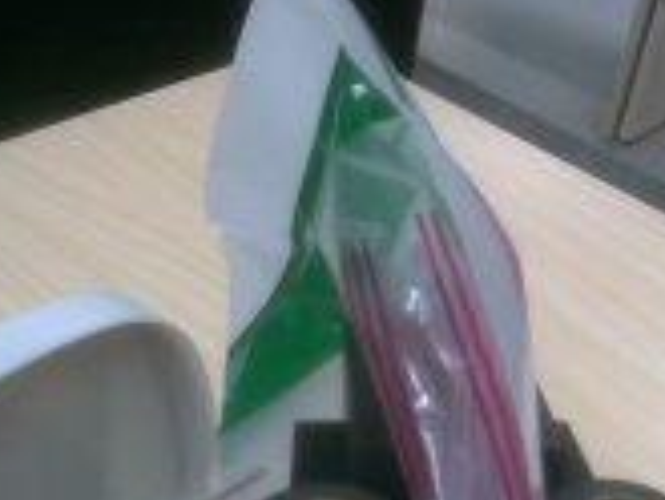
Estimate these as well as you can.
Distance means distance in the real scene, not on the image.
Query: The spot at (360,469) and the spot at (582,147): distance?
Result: ~1.782 m
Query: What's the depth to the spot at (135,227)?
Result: Approximately 0.447 m.
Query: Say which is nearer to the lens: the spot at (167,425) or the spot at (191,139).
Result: The spot at (167,425) is nearer.
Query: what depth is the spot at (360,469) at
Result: I'd say 0.085 m.
